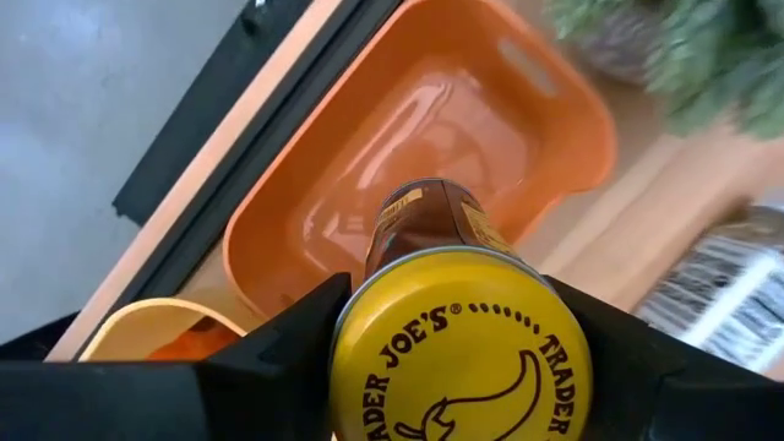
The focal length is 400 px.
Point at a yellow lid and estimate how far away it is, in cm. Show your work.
Position in the image: (461, 359)
Edges: (336, 345), (587, 345)
Span in the image = 587 - 336 = 251 px
Real span ≈ 4.3 cm
Distance = focal length * real span / span in the image = 400 * 4.3 / 251 = 6.9 cm
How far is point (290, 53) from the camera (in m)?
0.206
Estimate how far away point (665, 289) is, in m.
0.217
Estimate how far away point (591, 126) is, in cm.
16.1
